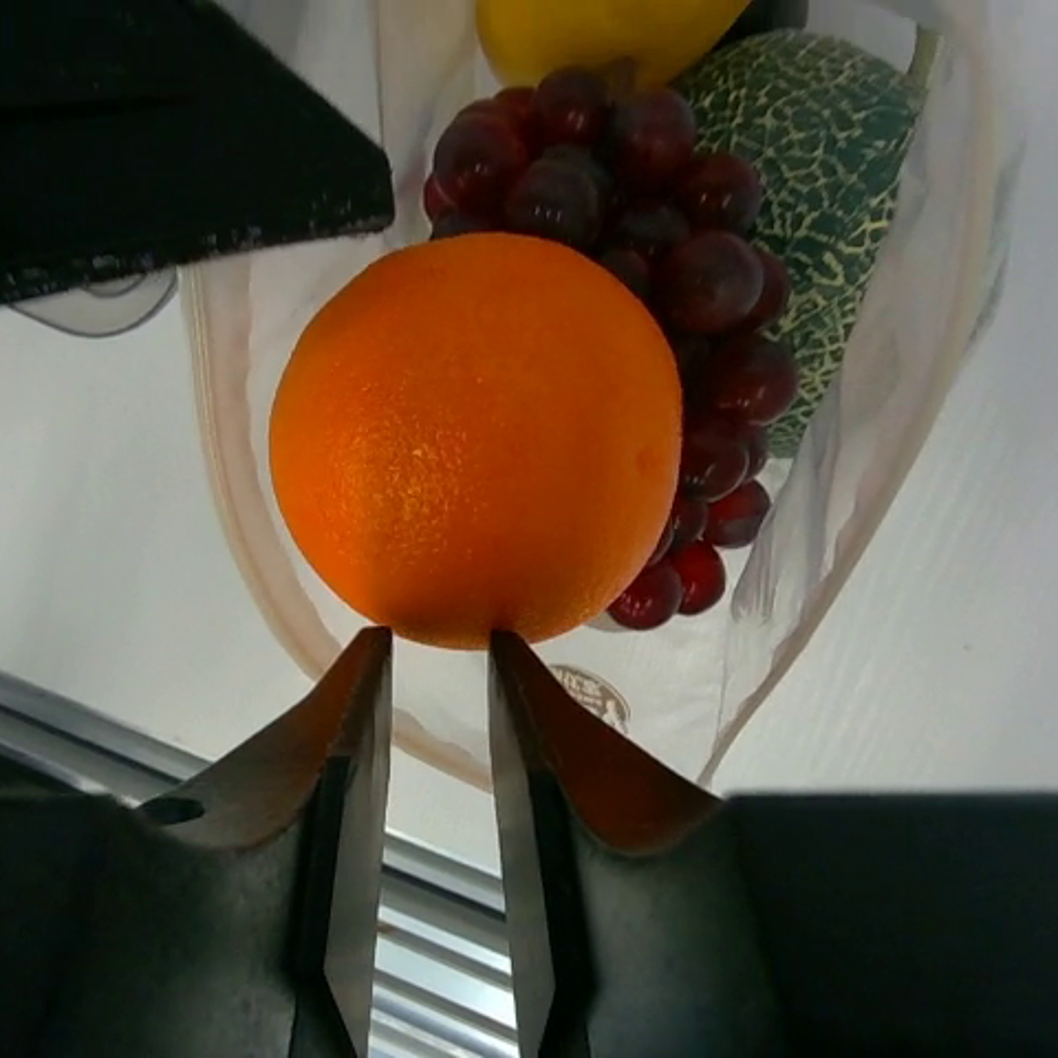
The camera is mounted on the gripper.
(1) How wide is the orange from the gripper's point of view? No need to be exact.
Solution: 0.07 m.
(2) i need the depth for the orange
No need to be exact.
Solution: 0.13 m.
